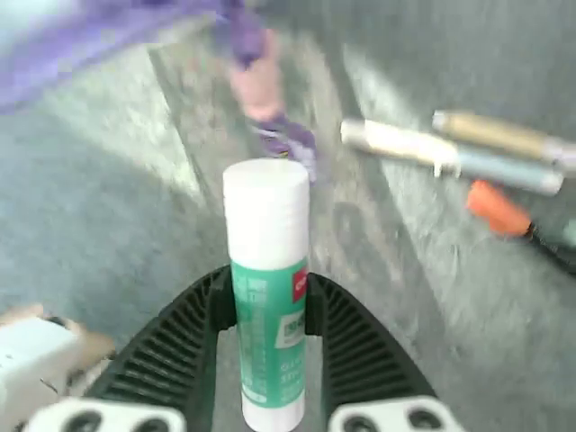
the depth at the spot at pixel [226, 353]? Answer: It's 28.5 cm away.
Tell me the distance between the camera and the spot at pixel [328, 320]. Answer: Its depth is about 10.8 cm.
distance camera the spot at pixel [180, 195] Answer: Approximately 28.7 cm.
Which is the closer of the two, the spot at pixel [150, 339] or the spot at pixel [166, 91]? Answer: That would be the spot at pixel [150, 339].
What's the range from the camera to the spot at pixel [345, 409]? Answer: 7.6 cm from the camera.
